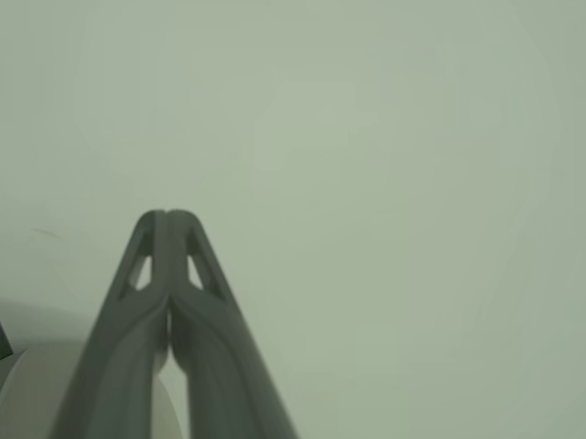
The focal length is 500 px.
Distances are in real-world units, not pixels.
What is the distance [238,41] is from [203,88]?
6.6 cm

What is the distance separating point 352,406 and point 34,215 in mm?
584

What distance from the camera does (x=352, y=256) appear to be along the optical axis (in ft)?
2.297

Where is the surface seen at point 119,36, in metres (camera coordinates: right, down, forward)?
(-0.186, -0.200, 0.504)

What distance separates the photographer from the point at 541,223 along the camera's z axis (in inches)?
26.68

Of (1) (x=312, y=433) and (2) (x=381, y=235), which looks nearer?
(2) (x=381, y=235)

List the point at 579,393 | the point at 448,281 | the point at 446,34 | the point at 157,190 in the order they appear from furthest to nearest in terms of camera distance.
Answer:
1. the point at 579,393
2. the point at 448,281
3. the point at 157,190
4. the point at 446,34

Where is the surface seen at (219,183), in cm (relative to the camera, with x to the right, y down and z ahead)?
(-9.1, -4.4, 62.4)

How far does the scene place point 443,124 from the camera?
0.597 meters

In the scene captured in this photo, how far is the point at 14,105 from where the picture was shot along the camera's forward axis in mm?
539

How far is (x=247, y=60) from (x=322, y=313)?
388 mm

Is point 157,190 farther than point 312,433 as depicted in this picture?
No

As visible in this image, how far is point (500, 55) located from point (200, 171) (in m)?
0.350

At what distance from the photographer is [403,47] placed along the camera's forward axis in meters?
0.542

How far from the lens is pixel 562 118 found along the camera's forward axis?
23.59 inches

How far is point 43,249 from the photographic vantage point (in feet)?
2.188

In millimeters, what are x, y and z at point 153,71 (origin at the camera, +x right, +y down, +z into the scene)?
(-154, -167, 532)

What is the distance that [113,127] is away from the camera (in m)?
0.568

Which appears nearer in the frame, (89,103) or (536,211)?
(89,103)

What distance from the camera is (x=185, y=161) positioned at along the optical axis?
60.1 centimetres

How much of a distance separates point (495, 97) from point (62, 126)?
496mm

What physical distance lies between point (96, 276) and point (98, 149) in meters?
0.213

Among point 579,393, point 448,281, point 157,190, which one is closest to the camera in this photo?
point 157,190
